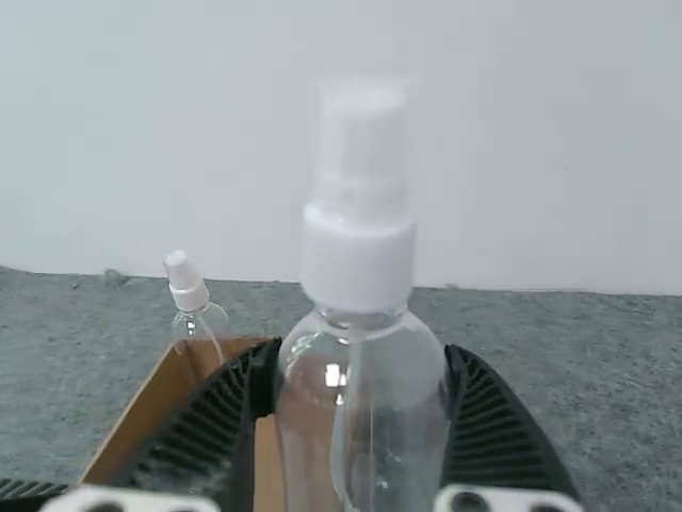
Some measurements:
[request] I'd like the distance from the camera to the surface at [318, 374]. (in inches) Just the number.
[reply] 4.2
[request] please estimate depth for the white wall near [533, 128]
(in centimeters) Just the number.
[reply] 40.4
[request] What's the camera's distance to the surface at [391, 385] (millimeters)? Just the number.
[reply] 107
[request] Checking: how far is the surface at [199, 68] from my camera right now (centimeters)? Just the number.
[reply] 44.3
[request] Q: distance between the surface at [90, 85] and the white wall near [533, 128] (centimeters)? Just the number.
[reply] 42.2
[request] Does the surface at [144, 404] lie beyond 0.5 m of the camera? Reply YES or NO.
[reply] NO
